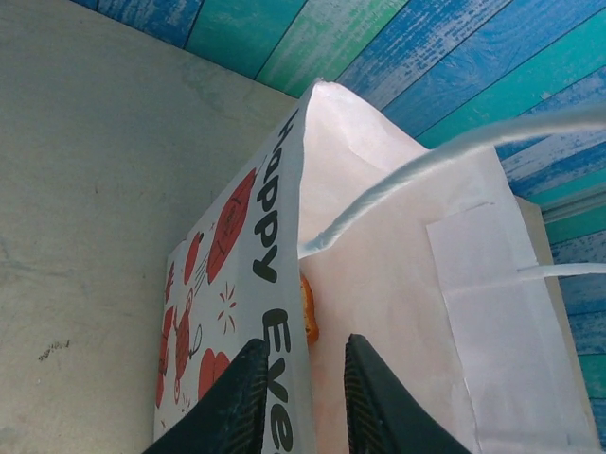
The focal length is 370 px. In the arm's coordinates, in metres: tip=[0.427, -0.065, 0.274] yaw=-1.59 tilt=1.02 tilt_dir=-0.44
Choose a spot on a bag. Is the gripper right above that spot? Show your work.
Bag: at (421, 278)
Going straight down, the gripper lands at: (296, 357)
Gap right in the image ≈ 0.121 m
Gap up in the image ≈ 0.054 m
Image right, in the arm's axes = (cos(yaw), sin(yaw)) = (cos(-1.59), sin(-1.59)) = (-0.019, -1.000)
Image up, in the arm's axes = (-sin(yaw), cos(yaw)) = (1.000, -0.019)
Move = gap right * image right + gap up * image up = 0.121 * (-0.019, -1.000) + 0.054 * (1.000, -0.019) = (0.052, -0.122) m
Target = tip + move = (0.427, -0.065) + (0.052, -0.122) = (0.479, -0.187) m
Distance to move = sqrt(0.052^2 + (-0.122)^2) = 0.133 m
Lined up (within 0.02 m)? 0.133 >= 0.02, so no
